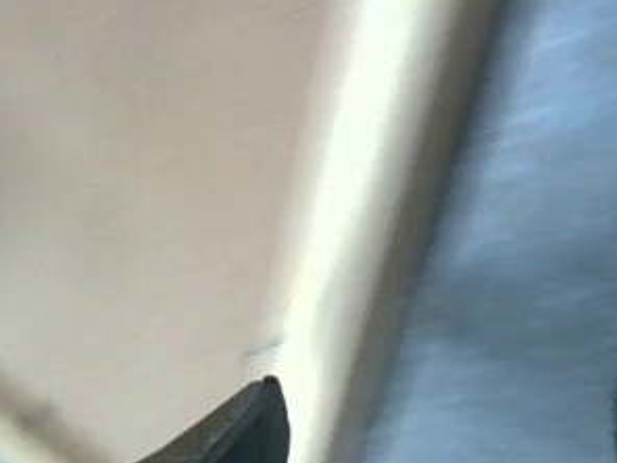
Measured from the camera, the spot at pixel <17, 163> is 21.3 centimetres away.
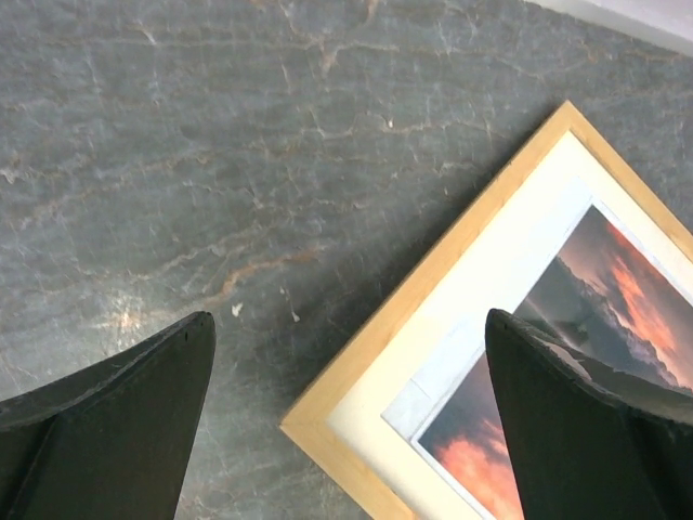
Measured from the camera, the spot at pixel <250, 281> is 37.1 centimetres away.
